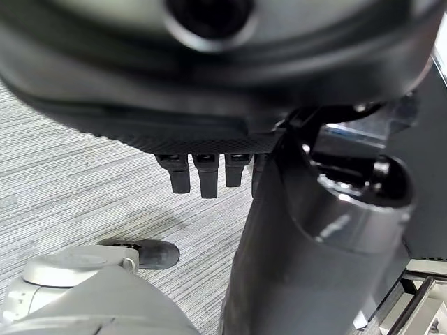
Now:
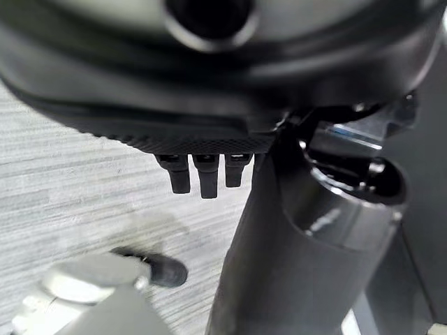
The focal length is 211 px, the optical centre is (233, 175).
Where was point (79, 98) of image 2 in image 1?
on the gripper
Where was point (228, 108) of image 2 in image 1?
on the gripper
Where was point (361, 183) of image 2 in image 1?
on the gripper
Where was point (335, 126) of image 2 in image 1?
moved
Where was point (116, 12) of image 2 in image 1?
on the gripper
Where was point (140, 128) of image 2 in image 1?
on the gripper
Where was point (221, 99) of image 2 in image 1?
on the gripper
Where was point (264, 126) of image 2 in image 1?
on the gripper
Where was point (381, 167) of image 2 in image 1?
on the gripper
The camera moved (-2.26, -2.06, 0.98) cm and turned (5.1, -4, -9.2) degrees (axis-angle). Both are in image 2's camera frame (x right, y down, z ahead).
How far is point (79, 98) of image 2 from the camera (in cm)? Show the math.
In image 1: it moves with the camera, so can't triangulate
Depth ≈ 5.4 cm
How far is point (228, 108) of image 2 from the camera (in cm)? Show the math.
In image 1: it moves with the camera, so can't triangulate
Depth ≈ 5.7 cm
